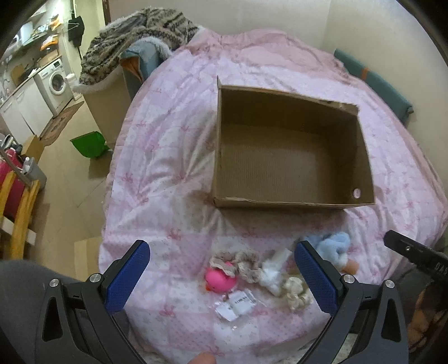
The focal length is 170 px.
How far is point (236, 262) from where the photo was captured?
0.23m

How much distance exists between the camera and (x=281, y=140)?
1.125ft

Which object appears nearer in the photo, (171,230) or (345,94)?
(171,230)

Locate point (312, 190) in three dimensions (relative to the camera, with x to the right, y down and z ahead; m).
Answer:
(0.185, 0.000, 0.317)

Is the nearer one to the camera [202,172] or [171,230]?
[171,230]

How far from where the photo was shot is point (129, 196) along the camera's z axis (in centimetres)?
31.5

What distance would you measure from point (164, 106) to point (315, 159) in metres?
0.39

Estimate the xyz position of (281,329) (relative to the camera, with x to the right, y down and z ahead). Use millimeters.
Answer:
(83, 196, 173)

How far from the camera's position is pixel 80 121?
1303 millimetres

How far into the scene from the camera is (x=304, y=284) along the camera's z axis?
207mm

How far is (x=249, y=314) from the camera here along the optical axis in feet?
0.65

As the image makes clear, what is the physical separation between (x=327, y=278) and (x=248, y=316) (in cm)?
18.6

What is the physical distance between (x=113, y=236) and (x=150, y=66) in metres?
0.53

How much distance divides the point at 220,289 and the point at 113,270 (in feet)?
0.58

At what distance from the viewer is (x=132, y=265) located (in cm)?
8.3

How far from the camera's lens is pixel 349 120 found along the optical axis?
0.27 meters

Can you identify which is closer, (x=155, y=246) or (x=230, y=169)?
(x=155, y=246)
